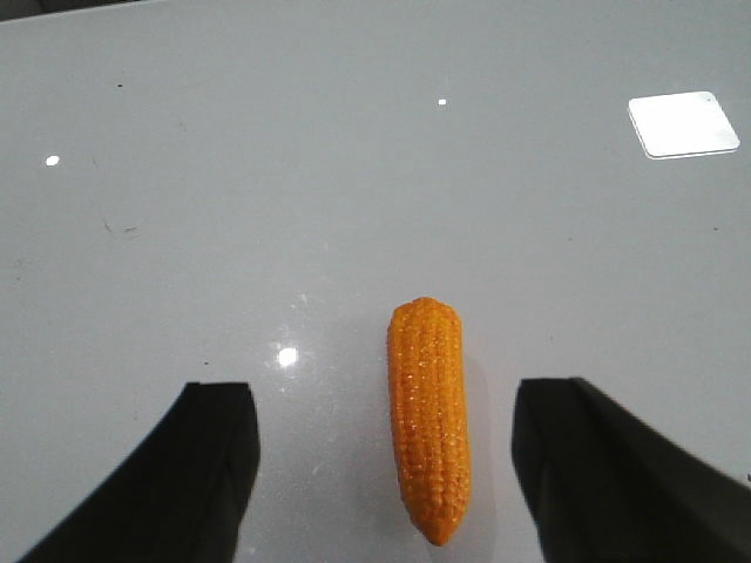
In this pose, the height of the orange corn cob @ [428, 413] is 4.5 centimetres.
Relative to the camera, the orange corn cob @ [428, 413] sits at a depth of 31.0 centimetres.
